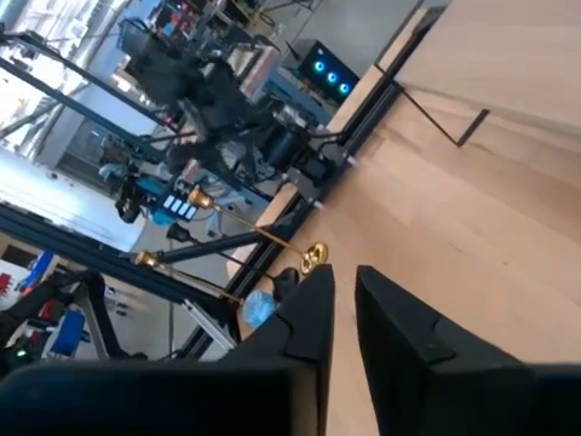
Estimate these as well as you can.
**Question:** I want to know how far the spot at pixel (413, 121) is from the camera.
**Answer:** Approximately 25.8 in.

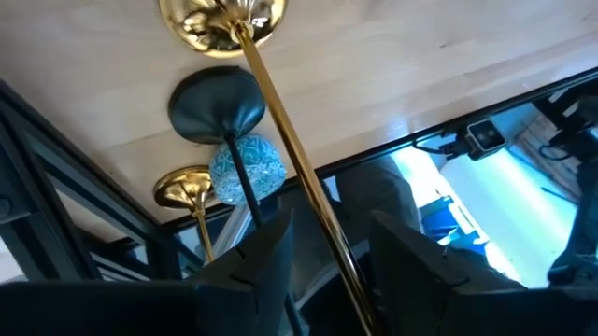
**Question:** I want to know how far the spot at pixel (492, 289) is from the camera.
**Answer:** Approximately 2.2 in.

